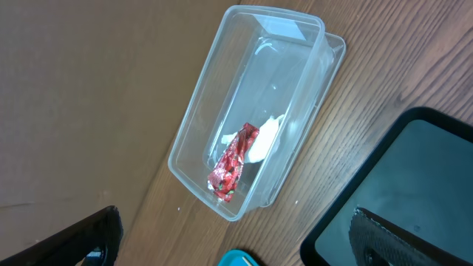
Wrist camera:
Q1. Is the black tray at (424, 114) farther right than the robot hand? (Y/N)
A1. Y

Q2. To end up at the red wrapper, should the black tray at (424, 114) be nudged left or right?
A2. left

